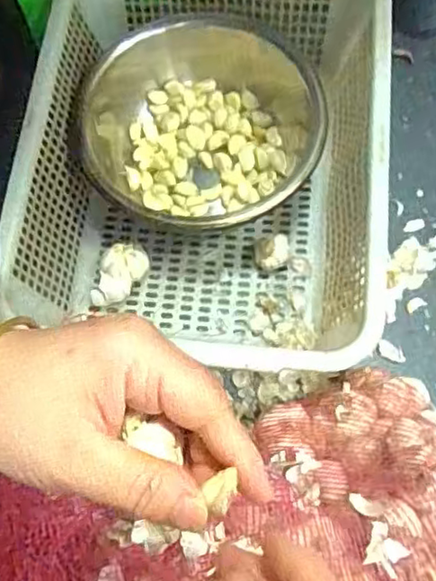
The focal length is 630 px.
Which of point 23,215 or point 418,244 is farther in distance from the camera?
point 418,244

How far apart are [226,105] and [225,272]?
0.22 m

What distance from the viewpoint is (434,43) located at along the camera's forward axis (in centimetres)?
83.9

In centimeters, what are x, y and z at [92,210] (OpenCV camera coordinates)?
(-14.9, -9.5, 75.4)

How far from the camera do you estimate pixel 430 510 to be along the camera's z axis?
51.4 cm

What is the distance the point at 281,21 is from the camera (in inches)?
30.85

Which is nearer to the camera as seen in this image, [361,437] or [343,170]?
[361,437]

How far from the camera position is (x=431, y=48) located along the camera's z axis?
836mm

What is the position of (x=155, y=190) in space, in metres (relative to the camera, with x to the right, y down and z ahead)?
(-0.077, -0.121, 0.775)

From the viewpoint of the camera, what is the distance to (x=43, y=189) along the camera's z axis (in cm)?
68.0

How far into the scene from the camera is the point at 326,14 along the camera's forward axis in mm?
770

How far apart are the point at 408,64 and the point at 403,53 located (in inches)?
0.67

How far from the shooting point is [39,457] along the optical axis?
231 mm

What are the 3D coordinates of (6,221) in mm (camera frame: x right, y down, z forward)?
(-210, -69, 631)

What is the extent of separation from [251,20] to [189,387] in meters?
0.66

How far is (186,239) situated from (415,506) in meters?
0.39

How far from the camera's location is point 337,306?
707mm

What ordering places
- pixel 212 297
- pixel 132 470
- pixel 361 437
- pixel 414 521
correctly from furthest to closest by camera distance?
pixel 212 297 > pixel 361 437 > pixel 414 521 > pixel 132 470

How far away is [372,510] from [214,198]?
407 mm

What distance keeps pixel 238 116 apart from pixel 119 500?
0.64 metres

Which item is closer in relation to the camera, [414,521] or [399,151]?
[414,521]

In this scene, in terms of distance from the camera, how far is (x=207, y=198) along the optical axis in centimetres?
76.9

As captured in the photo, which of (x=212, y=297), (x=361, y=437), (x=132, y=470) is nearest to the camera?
(x=132, y=470)
